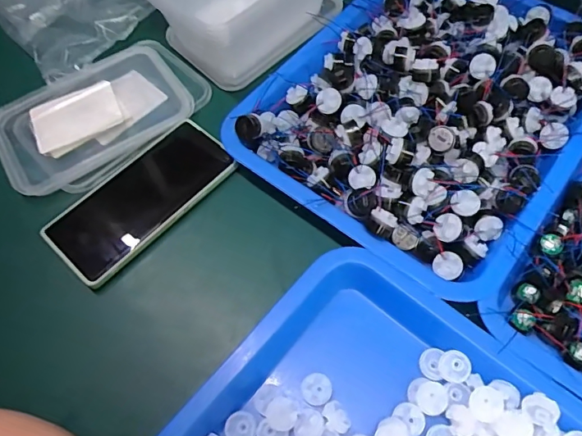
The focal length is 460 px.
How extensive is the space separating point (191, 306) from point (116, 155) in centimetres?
15.2

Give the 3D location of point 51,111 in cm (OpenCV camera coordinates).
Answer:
(-21.8, -9.8, 42.5)

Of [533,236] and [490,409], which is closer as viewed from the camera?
[490,409]

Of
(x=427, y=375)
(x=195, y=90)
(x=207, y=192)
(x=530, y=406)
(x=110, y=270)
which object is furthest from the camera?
(x=195, y=90)

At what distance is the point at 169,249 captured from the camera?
38.4cm

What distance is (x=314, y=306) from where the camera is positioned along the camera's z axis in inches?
13.38

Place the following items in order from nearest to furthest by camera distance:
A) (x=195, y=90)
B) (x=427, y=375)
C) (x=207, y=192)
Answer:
(x=427, y=375), (x=207, y=192), (x=195, y=90)

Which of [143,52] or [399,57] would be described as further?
[143,52]

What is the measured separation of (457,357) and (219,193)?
23.2cm

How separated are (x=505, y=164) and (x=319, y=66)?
0.190 metres

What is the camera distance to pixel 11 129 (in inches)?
16.48

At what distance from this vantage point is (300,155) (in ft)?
1.257

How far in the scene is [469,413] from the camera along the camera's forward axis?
0.294 meters

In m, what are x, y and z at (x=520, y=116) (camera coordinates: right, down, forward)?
(0.196, -0.086, 0.386)

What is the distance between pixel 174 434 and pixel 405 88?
0.320 meters

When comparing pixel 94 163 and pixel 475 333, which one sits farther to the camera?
pixel 94 163

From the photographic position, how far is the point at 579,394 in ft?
0.934

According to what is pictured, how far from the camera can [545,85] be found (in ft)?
1.290

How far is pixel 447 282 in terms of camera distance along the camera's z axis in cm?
32.8

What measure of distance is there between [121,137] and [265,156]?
135 mm

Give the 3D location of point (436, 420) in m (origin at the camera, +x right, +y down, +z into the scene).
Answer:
(0.097, 0.135, 0.304)

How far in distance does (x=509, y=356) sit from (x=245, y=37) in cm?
33.0

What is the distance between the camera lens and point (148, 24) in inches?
18.61
